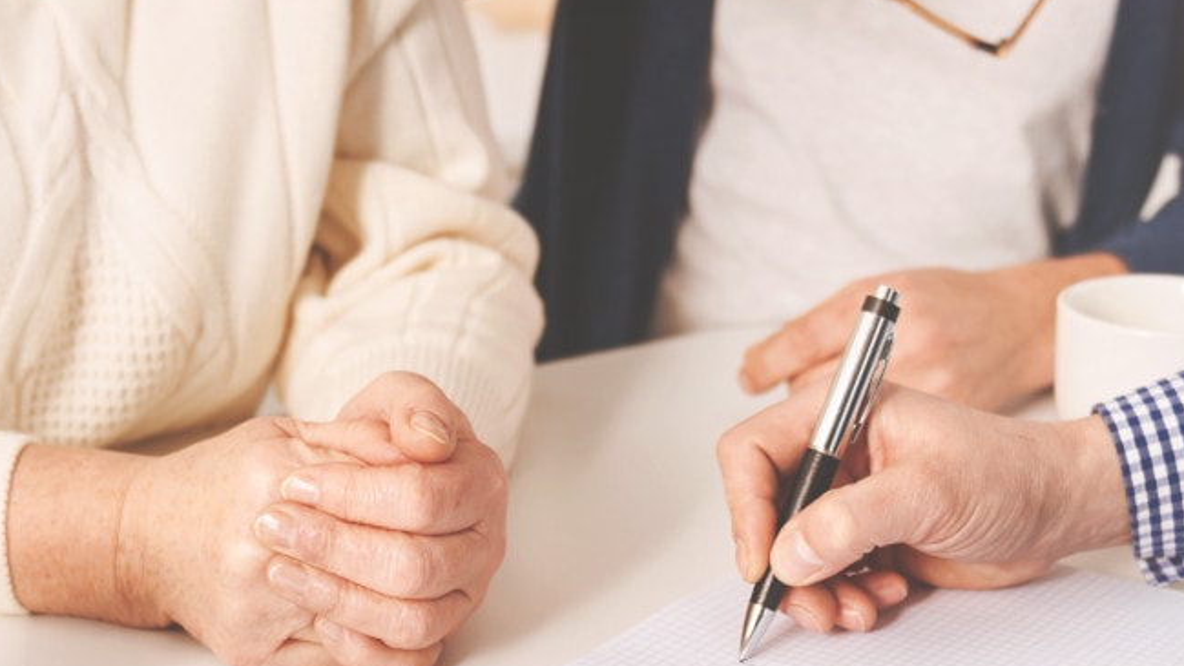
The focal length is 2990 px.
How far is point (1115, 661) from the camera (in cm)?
95.0
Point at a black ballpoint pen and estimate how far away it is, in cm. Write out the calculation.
Pixel: (832, 437)
Edges: (739, 655), (889, 287)
Apparent size = √((889 − 739)² + (655 − 287)²) = 397 px
Physical size ≈ 13.1 cm
Depth = focal length × physical size ÷ apparent size = 2990 × 13.1 ÷ 397 = 98.7 cm
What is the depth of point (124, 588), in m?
0.98
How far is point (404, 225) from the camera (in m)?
1.17
